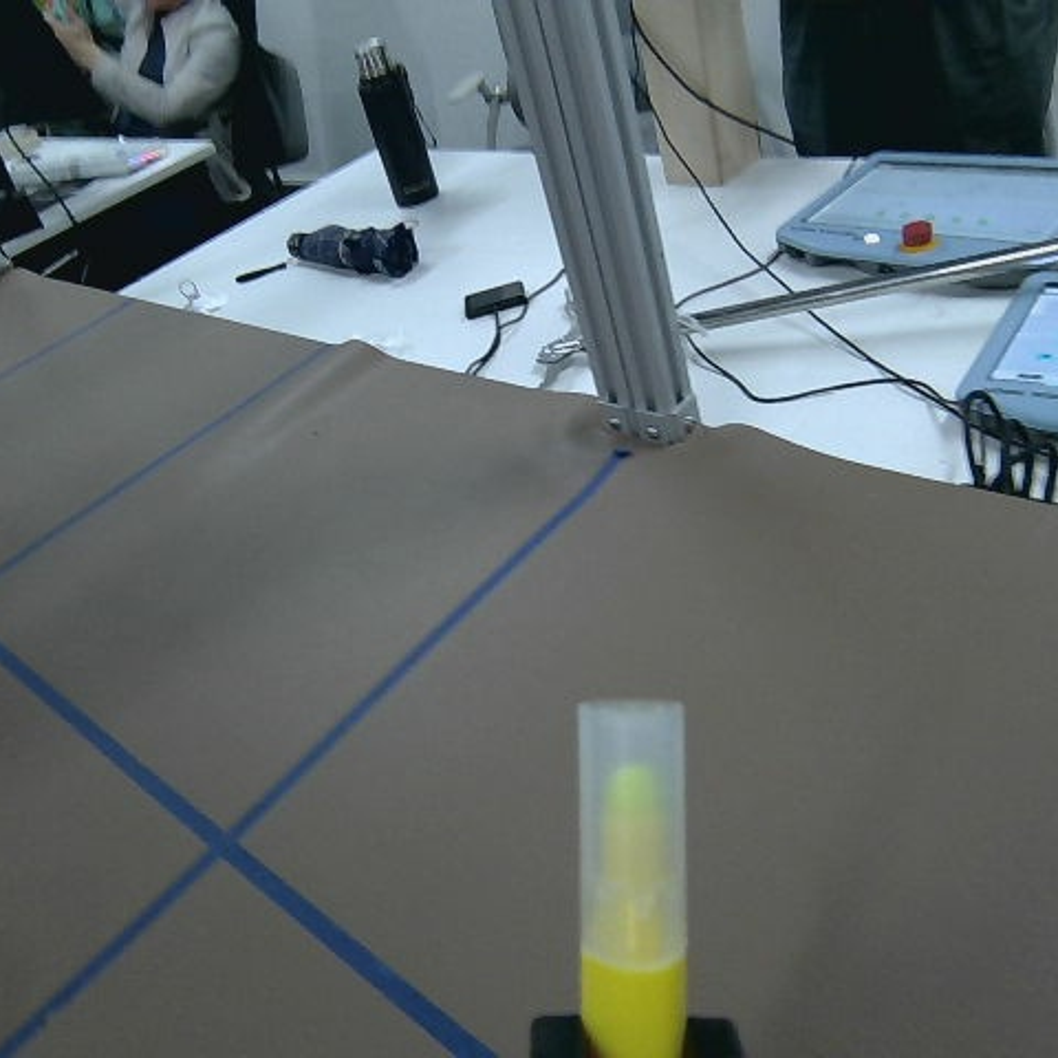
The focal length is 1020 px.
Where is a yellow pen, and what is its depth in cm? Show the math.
Location: (631, 739)
Opposite edges: (582, 880), (683, 879)
Size in pixels = √((683 − 582)² + (880 − 879)²) = 101 px
Physical size ≈ 1.7 cm
Distance from the camera = focal length × physical size ÷ size in pixels = 1020 × 1.7 ÷ 101 = 17.2 cm
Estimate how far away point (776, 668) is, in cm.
54.7
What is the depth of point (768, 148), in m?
1.374
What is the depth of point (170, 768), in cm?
61.6
